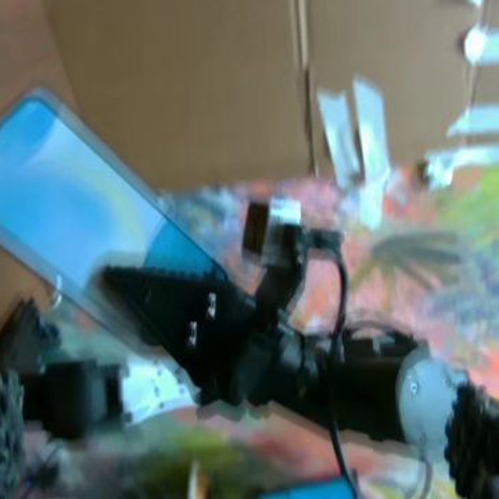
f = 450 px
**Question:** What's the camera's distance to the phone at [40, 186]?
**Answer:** 247 millimeters

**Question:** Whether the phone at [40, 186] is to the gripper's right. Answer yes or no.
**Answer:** no

